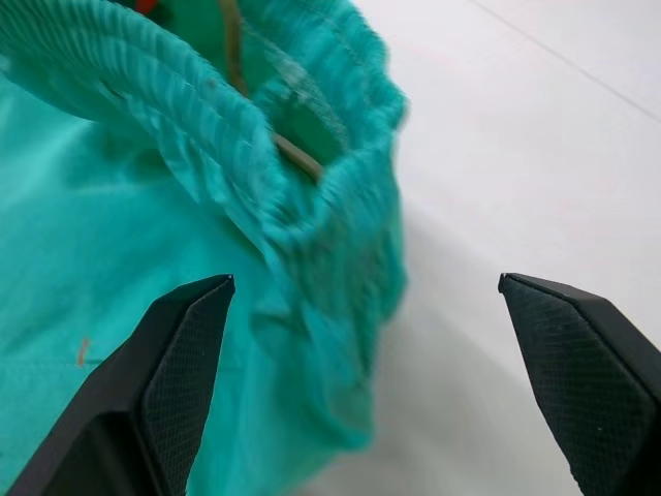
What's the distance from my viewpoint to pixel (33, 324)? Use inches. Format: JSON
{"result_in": 6.1}

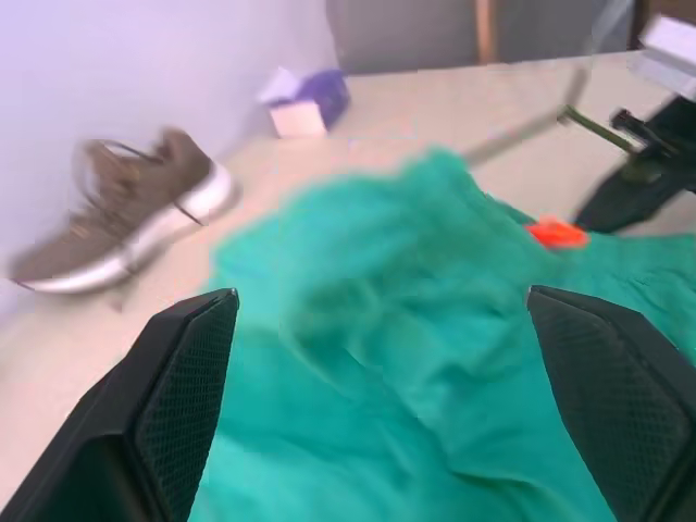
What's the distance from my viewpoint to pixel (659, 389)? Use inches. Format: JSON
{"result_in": 2.4}

